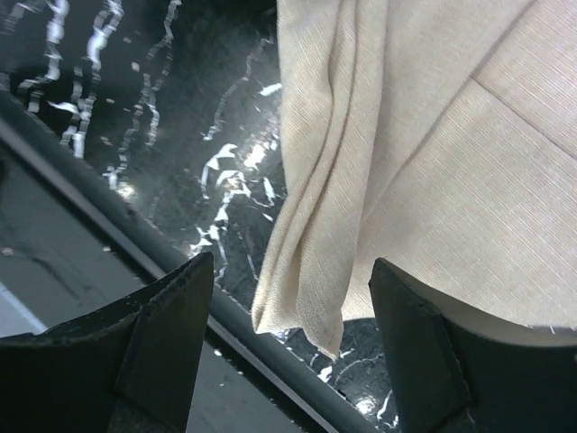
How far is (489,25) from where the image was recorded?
147 millimetres

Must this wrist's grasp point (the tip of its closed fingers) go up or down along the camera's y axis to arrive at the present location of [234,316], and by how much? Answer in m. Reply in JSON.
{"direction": "down", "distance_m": 0.046}

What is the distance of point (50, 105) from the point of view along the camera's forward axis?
242 millimetres

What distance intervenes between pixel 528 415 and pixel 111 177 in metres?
0.254

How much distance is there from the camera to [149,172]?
22.9cm

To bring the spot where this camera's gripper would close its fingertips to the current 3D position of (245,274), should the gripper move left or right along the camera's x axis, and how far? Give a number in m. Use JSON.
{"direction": "left", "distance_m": 0.028}

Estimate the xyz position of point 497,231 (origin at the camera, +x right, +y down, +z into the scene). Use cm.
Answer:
(9.9, 0.5, 16.9)

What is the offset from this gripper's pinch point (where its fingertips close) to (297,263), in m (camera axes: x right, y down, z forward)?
(0.005, 0.001, 0.017)

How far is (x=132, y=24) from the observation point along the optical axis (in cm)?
20.4

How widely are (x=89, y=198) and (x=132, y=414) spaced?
223 millimetres

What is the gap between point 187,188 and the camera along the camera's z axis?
222mm

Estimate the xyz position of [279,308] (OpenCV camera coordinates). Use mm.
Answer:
(-6, 43, 172)

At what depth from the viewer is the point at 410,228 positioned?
0.183 metres

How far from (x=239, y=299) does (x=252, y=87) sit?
132 millimetres

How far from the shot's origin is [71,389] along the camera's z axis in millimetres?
57

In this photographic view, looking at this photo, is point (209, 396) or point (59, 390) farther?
point (209, 396)

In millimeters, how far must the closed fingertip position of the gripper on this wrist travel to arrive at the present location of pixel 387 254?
67

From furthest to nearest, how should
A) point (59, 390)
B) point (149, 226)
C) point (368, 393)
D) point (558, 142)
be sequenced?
point (149, 226) → point (368, 393) → point (558, 142) → point (59, 390)

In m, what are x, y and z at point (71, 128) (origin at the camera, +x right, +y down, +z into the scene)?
(-0.152, -0.063, 0.241)

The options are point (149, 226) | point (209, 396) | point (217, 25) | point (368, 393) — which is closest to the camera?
point (217, 25)

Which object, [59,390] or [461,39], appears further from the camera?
[461,39]

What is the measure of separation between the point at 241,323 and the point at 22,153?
0.212 metres

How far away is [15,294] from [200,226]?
21.2 cm

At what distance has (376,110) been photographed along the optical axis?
0.505 ft

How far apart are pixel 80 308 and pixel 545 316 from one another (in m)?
0.317

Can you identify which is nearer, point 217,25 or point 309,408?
point 217,25

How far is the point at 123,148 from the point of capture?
0.756ft
